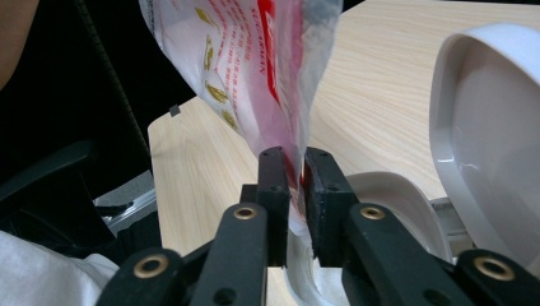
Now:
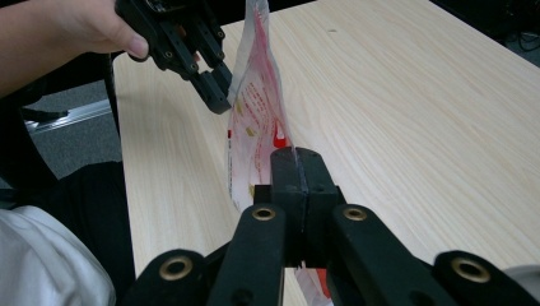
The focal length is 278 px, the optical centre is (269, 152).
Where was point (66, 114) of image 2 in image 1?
[132, 203]
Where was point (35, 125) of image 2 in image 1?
[109, 219]
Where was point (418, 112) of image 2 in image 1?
[412, 79]
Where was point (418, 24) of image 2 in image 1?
[398, 18]
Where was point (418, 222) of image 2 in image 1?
[433, 167]
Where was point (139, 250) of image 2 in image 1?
hidden
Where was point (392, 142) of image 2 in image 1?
[391, 109]
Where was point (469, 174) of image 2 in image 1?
hidden
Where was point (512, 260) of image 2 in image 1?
out of view
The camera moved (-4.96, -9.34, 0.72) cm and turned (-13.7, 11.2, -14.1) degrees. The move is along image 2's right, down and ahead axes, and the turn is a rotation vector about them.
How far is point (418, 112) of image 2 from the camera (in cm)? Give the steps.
Same point in image 1: (412, 79)
Lens distortion: small
With the camera's turn undone = (412, 79) rotated by (13.7, -11.2, 14.1) degrees = (378, 44)
Disparity in y = 44 - 112 = -68 px
Pixels from centre = 44 - 152 = -108 px
Depth = (focal length × move down - pixels from centre × move ahead) / disparity = (278 × (-9.34) - (-108) × 0.72) / (-68) = (-2596.52 - (-77.76)) / (-68) = -2518.76 / (-68) = 37.0 cm
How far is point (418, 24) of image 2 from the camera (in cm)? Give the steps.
Same point in image 1: (398, 18)
Lens distortion: small
With the camera's turn undone = (398, 18) rotated by (13.7, -11.2, 14.1) degrees = (388, -26)
Disparity in y = -26 - 24 = -50 px
Pixels from centre = -26 - 152 = -178 px
Depth = (focal length × move down - pixels from centre × move ahead) / disparity = (278 × (-9.34) - (-178) × 0.72) / (-50) = (-2596.52 - (-128.16)) / (-50) = -2468.36 / (-50) = 49.4 cm
